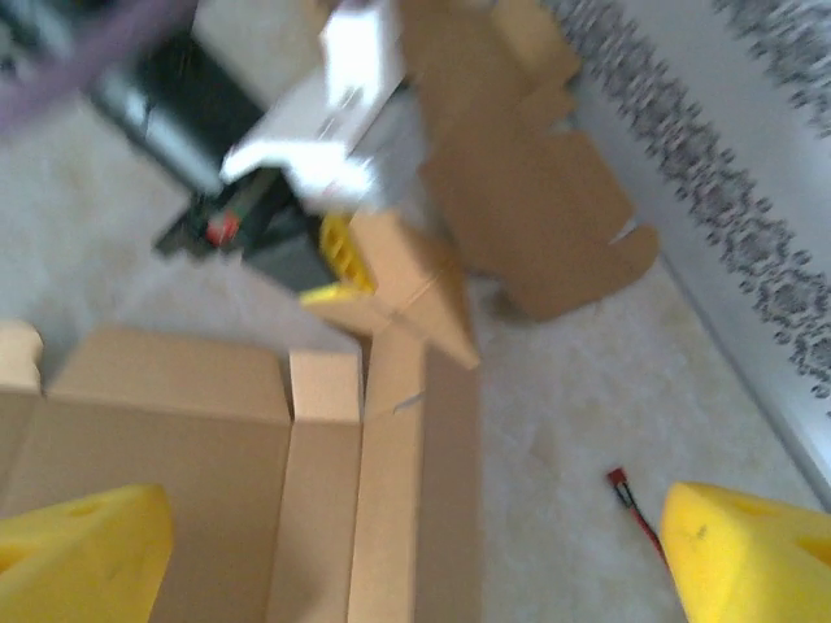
Does reaching the red plug at (625, 488) mean moving the hand left or right? Reply in plain English.
That's right.
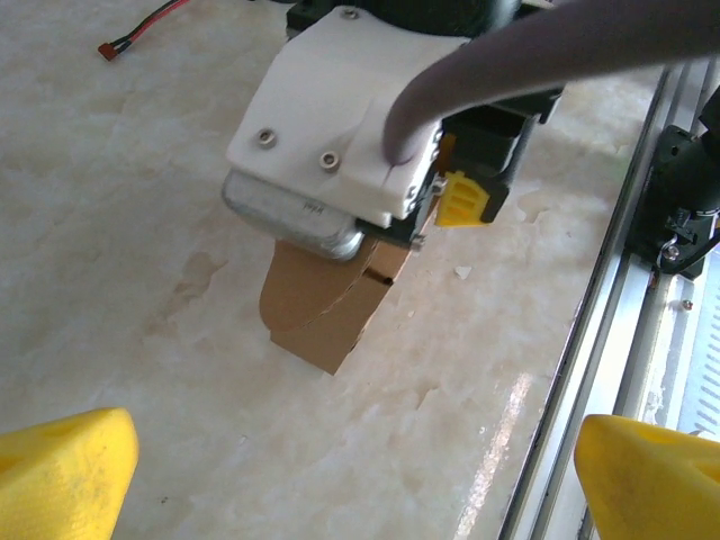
Does reaching the box at (324, 307) mean moving the hand left or right? Reply in plain English.
That's left.
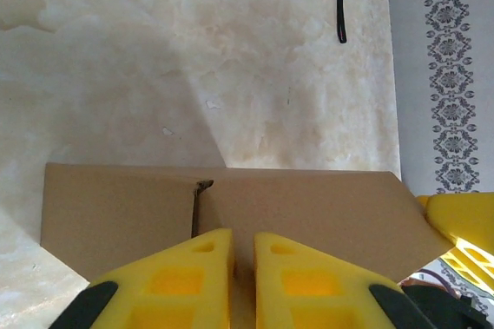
Does reaching the box at (315, 208) mean moving the hand left or right? Reply in plain English.
That's right.
